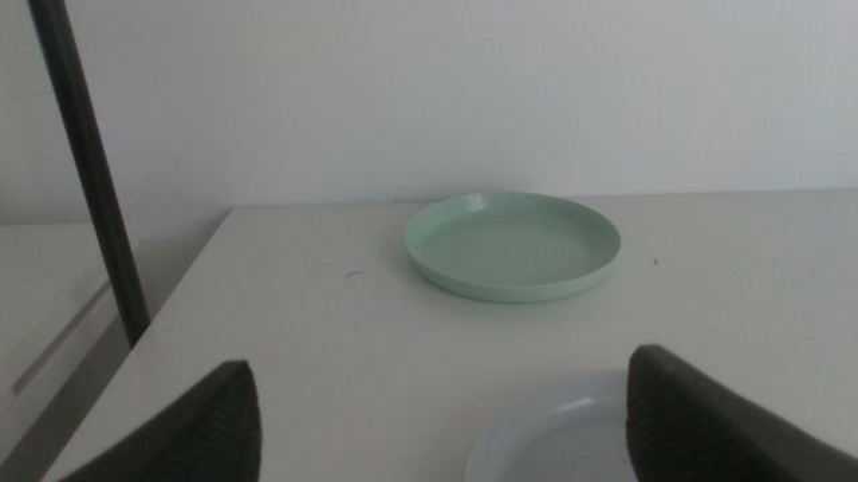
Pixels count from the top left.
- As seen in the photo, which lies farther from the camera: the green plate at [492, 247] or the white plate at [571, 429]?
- The green plate
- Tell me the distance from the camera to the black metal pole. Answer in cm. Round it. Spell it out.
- Thirty-six centimetres
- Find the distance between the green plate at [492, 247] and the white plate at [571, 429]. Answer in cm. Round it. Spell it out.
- Twenty-three centimetres
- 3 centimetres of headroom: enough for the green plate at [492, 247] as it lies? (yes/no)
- Yes
